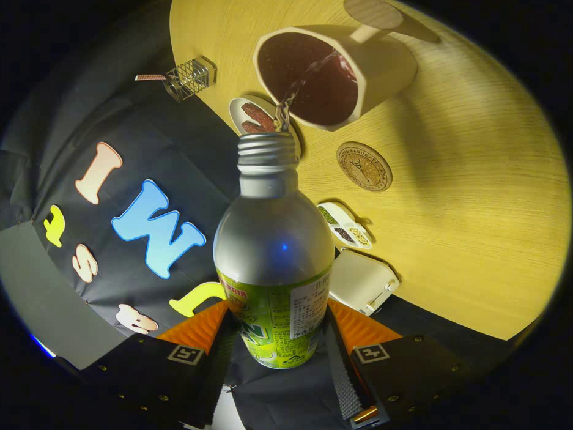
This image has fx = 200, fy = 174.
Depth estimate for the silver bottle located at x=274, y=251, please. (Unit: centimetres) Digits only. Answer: 7.9
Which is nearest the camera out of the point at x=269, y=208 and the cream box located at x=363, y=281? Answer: point at x=269, y=208
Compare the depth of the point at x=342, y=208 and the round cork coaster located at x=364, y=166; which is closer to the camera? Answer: round cork coaster located at x=364, y=166
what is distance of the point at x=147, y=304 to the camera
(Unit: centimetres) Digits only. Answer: 64.8
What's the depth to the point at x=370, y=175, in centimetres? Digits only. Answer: 26.5
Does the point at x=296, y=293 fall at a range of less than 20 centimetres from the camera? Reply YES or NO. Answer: YES
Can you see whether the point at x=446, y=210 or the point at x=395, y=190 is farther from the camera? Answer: point at x=395, y=190
